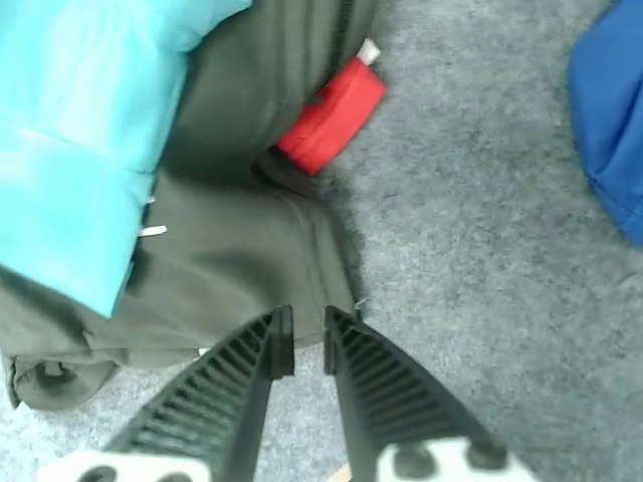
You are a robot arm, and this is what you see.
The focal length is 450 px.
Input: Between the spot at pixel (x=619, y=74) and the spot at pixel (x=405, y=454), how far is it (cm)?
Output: Roughly 23.1 centimetres in a straight line.
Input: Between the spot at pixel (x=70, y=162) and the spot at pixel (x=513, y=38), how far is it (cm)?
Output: Roughly 21.5 centimetres in a straight line.
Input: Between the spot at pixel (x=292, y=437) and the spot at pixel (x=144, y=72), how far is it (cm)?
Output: Roughly 20.6 centimetres in a straight line.
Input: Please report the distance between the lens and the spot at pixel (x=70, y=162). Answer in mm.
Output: The camera is 156 millimetres from the spot at pixel (x=70, y=162).
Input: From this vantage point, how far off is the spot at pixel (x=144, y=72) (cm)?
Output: It's about 14.7 centimetres away.
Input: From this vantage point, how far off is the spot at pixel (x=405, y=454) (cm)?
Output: Depth: 7.5 centimetres.
